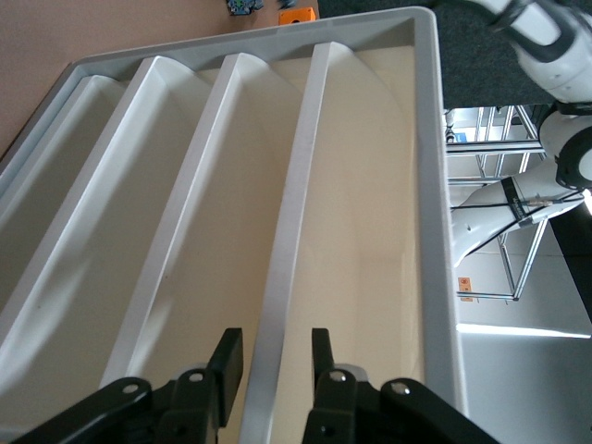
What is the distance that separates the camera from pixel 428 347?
0.411 feet

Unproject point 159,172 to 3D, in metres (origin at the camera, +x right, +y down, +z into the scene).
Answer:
(-0.106, -0.041, 0.271)

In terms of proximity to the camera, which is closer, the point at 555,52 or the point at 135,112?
the point at 135,112

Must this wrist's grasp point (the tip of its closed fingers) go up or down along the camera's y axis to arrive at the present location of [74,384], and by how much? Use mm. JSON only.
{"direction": "down", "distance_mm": 23}

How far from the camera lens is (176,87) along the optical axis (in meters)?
0.287

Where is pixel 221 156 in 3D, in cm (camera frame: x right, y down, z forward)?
(-5.0, -4.5, 23.2)

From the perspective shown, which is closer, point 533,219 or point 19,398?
point 19,398

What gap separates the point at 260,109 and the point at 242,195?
78mm

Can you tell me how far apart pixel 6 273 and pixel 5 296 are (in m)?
0.015

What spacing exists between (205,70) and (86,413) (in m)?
0.252

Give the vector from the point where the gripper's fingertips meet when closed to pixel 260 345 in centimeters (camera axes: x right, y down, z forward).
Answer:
(-0.5, -1.4, -2.0)

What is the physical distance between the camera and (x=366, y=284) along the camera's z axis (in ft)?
1.657

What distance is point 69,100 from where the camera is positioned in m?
0.284

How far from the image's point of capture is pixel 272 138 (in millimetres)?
294

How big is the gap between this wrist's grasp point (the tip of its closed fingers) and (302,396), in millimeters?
21

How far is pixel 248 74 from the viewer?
0.263 m

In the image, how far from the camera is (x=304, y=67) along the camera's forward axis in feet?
0.860

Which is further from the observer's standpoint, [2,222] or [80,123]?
[80,123]

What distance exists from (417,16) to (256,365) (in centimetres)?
22.4

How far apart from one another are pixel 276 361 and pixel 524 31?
0.472 meters

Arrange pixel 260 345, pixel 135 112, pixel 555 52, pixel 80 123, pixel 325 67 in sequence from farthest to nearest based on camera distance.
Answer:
pixel 555 52
pixel 80 123
pixel 135 112
pixel 325 67
pixel 260 345

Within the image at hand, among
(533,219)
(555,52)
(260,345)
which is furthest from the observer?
(533,219)

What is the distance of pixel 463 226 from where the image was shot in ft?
2.293

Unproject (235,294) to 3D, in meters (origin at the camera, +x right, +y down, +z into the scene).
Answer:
(-0.039, 0.043, 0.223)

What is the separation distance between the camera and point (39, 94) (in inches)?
10.85

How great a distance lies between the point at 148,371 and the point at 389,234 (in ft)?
1.090

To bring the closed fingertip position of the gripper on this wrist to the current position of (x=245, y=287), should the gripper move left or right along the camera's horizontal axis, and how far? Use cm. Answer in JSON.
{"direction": "left", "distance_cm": 2.4}
